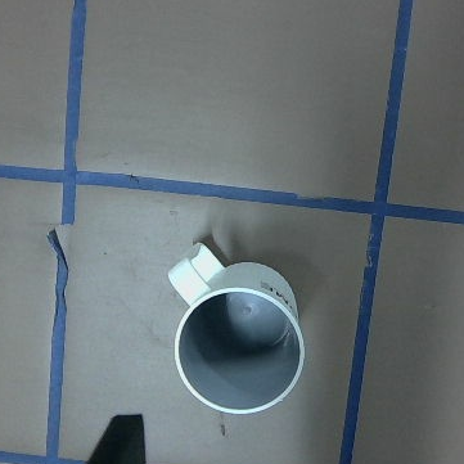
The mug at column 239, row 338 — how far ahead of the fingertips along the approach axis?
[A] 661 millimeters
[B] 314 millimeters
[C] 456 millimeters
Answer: B
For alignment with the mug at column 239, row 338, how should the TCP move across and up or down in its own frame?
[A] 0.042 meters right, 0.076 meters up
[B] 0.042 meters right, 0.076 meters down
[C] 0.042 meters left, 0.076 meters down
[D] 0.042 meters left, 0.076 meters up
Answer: C
